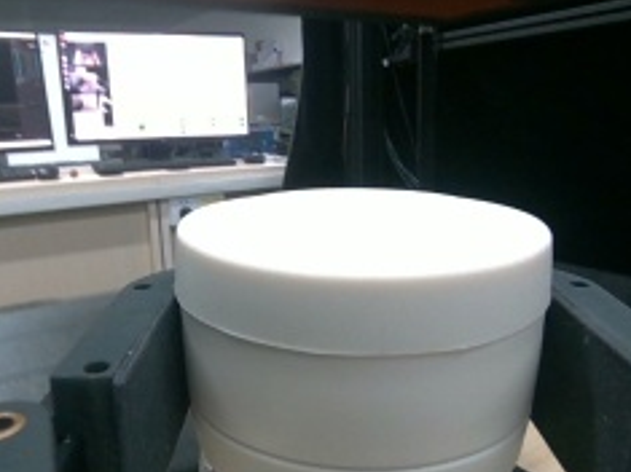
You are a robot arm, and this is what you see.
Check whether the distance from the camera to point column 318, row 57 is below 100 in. yes
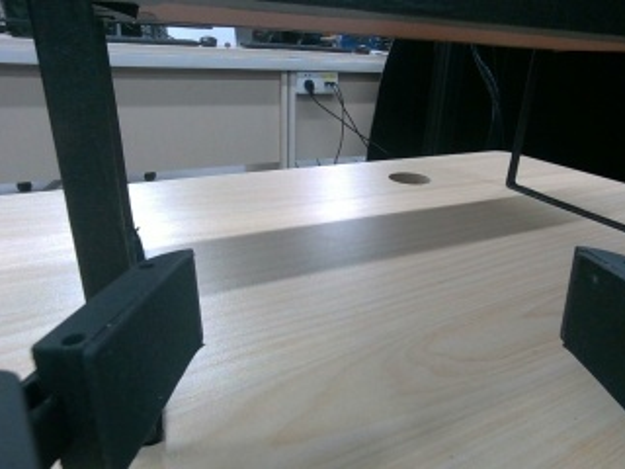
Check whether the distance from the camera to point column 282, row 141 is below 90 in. yes
